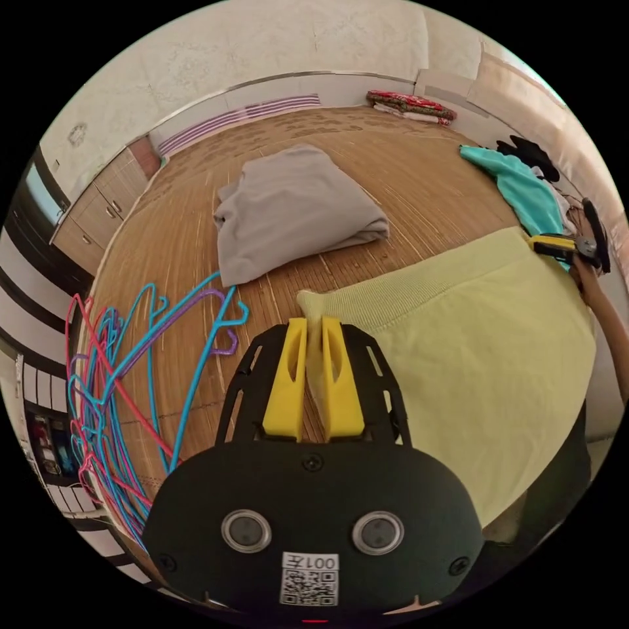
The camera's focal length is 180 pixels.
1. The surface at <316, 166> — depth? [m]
Close to 0.272 metres.
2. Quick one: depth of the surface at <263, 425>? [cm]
Roughly 6.2 centimetres.
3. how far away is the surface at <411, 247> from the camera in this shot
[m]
Maybe 0.225 metres.
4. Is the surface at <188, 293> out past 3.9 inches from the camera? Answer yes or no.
yes
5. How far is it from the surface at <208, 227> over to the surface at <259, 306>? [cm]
It comes to 22.9 centimetres.
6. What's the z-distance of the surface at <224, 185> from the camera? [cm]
It's about 36.4 centimetres away.
